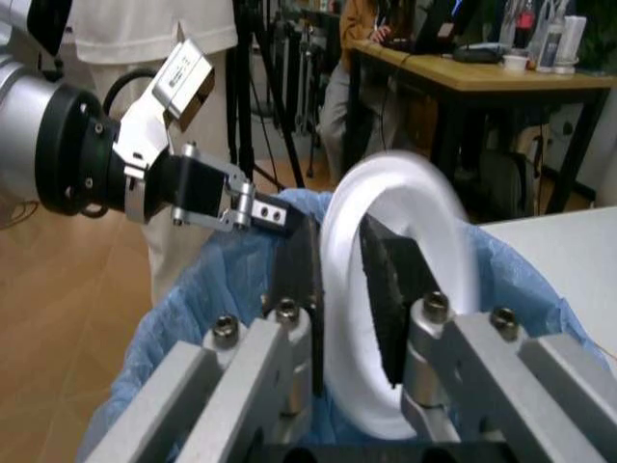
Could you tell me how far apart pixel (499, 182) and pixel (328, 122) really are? 1.03 metres
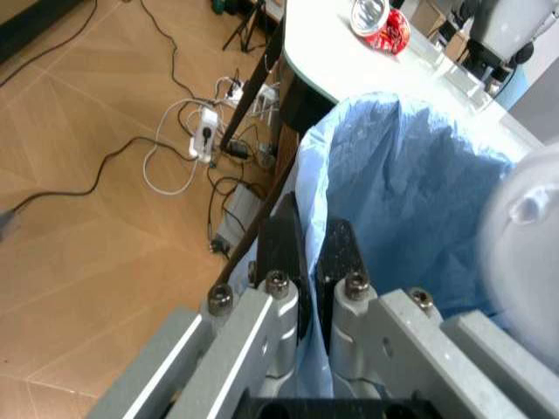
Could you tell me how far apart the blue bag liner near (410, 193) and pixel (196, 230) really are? 0.95 metres
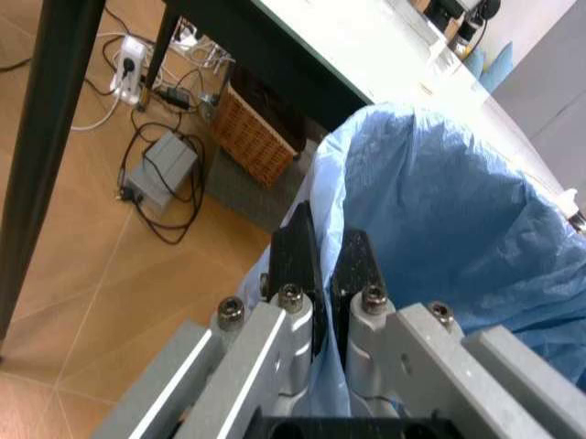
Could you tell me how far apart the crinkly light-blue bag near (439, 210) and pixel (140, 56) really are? 1.13 metres
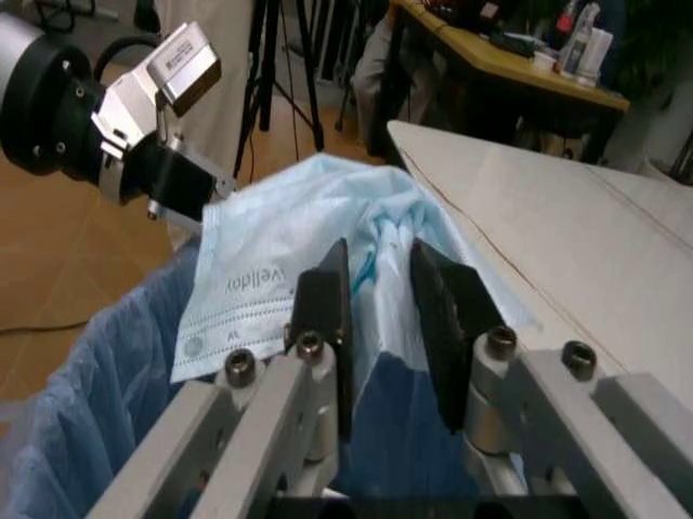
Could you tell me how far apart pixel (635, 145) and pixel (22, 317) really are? 3.34 metres
